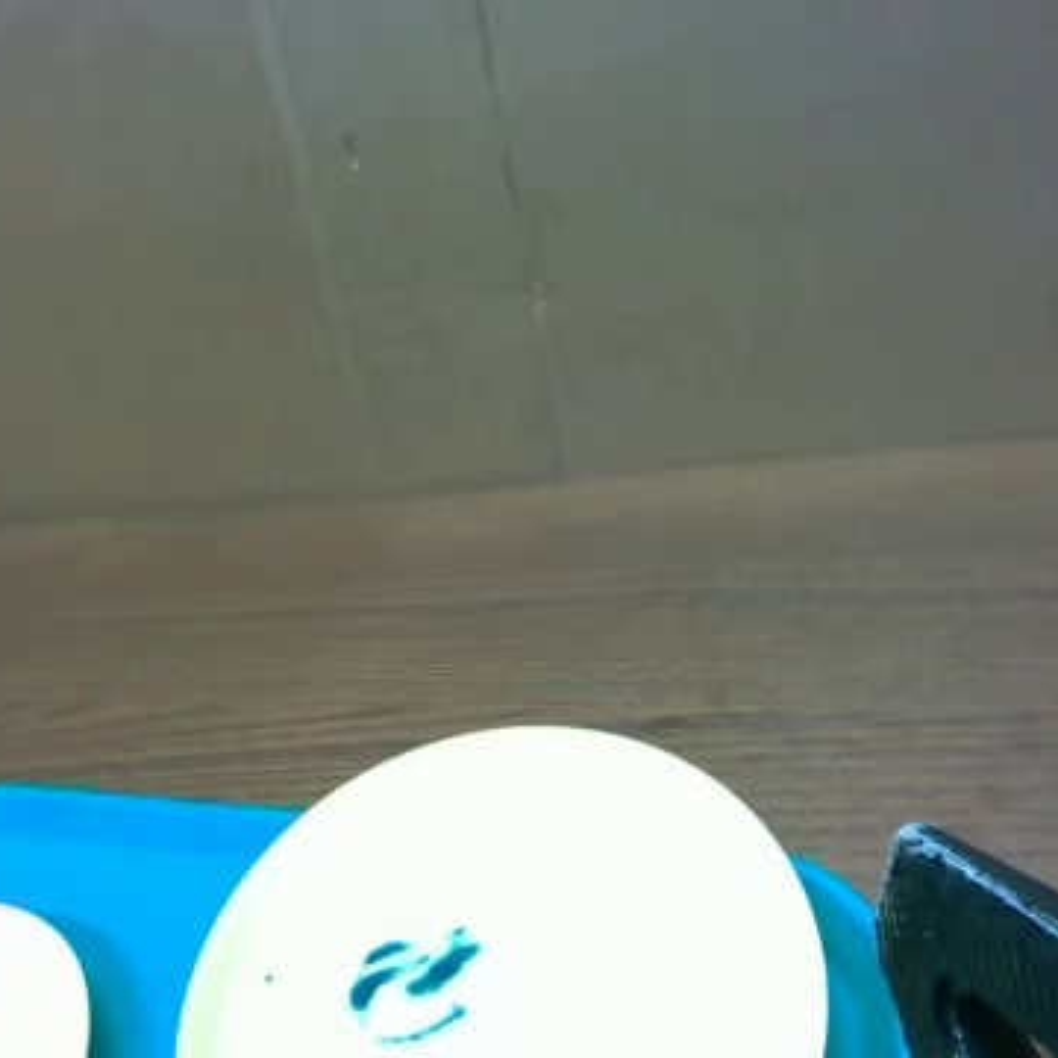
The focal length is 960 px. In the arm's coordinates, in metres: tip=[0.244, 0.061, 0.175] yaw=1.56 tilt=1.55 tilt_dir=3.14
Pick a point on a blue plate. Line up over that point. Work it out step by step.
Blue plate: at (124, 865)
Spot straight below the gripper: below the image
Offset right in the image ≈ -0.172 m
Offset up in the image ≈ 0.223 m
Image right, in the arm's axes = (cos(yaw), sin(yaw)) = (cos(1.56), sin(1.56)) = (0.011, 1.000)
Image up, in the arm's axes = (-sin(yaw), cos(yaw)) = (-1.000, 0.011)
Move = offset right * image right + offset up * image up = -0.172 * (0.011, 1.000) + 0.223 * (-1.000, 0.011) = (-0.225, -0.170) m
Goal = tip + move = (0.244, 0.061) + (-0.225, -0.170) = (0.019, -0.109) m
Length of the move = sqrt((-0.225)^2 + (-0.170)^2) = 0.282 m
Lined up before the move (within 0.02 m)? 0.282 >= 0.02, so no
